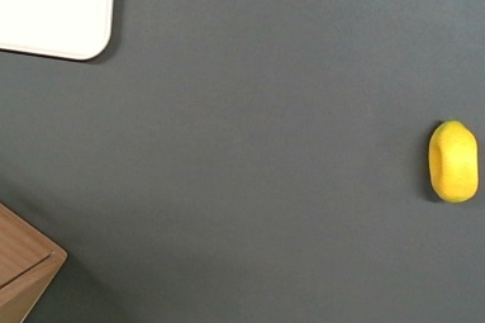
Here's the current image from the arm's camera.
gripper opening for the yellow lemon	1.7 inches
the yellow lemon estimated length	3.2 inches
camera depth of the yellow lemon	18.9 inches
